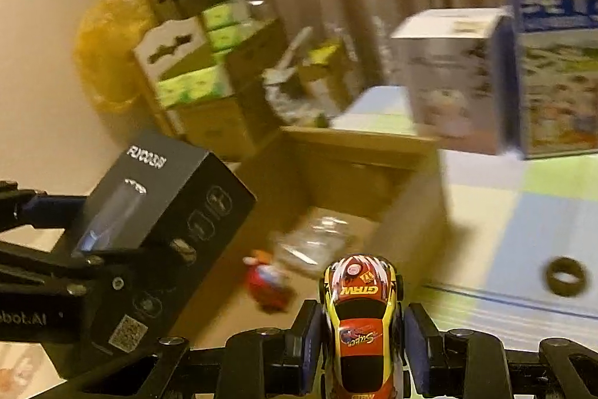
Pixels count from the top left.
Query: So which is further, the small red toy @ x=267, y=282 or the toy car @ x=364, y=383?
Result: The small red toy.
Query: Quick one: depth of the cardboard box @ x=456, y=56?
Result: 54.2cm.
Query: Length of the small red toy @ x=267, y=282 (longest side)?
Result: 7.2cm.
